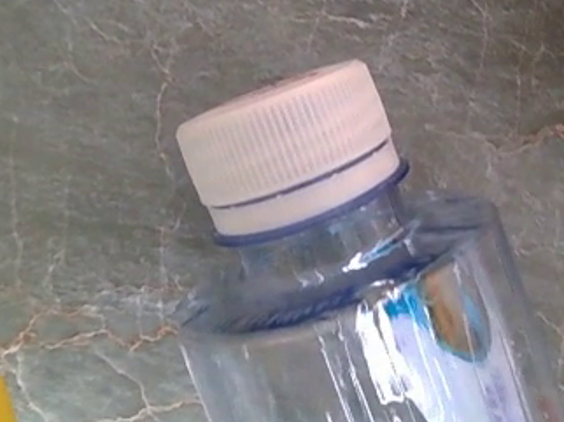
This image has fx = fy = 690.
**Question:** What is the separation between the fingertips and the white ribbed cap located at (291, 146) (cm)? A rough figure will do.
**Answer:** 4

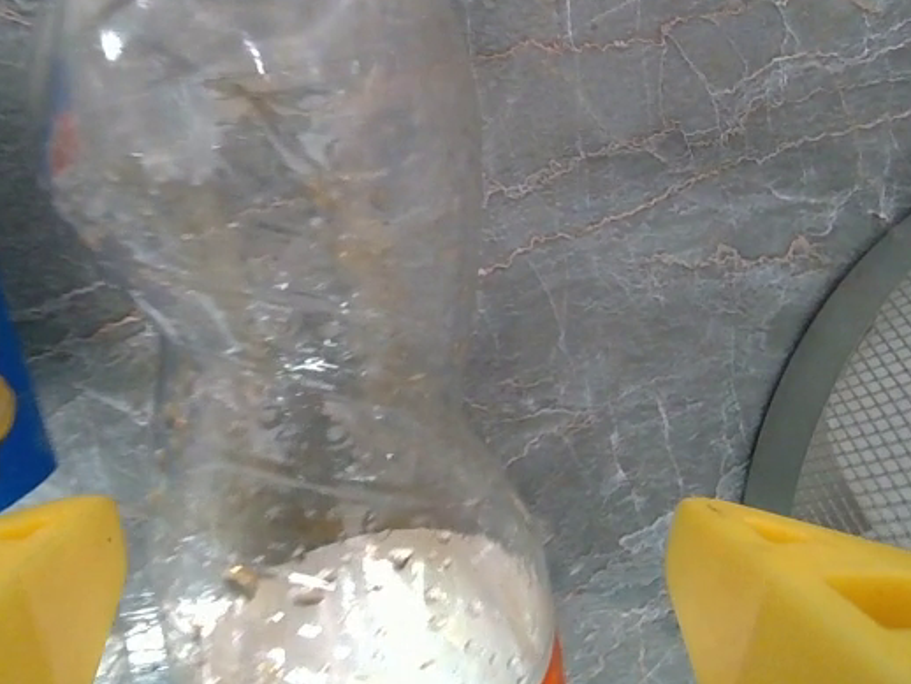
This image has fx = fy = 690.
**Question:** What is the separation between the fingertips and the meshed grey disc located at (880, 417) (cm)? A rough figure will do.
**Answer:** 12

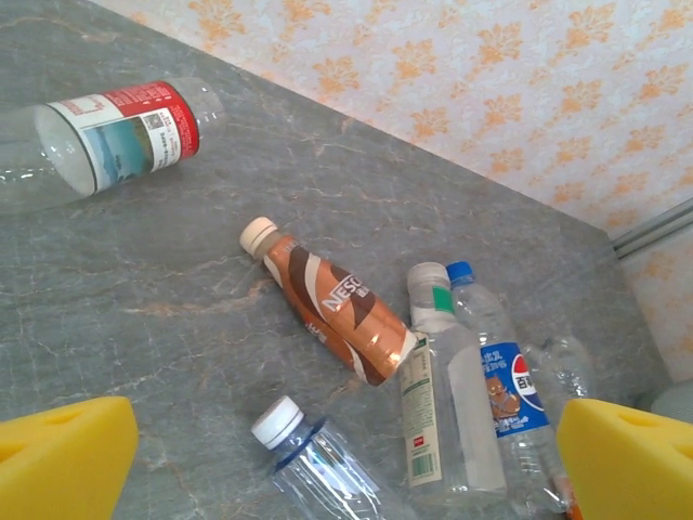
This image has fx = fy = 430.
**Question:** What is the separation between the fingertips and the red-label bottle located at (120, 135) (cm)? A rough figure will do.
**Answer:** 28

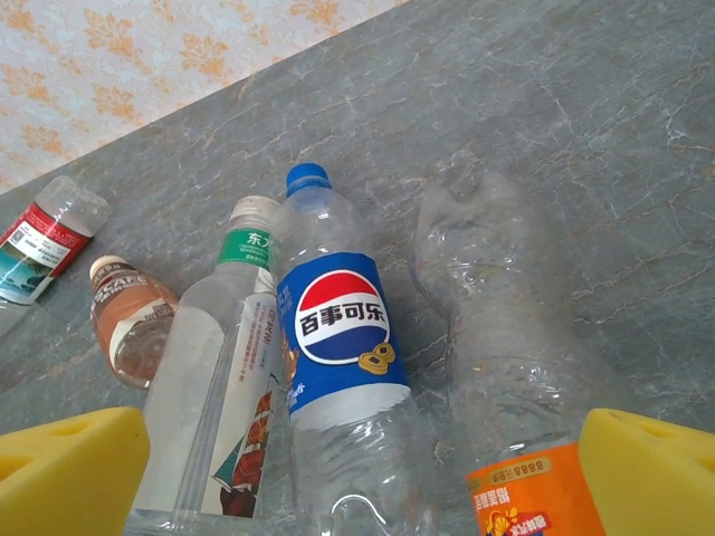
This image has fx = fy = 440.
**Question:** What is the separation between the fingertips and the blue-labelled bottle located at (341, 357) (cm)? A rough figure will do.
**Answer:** 11

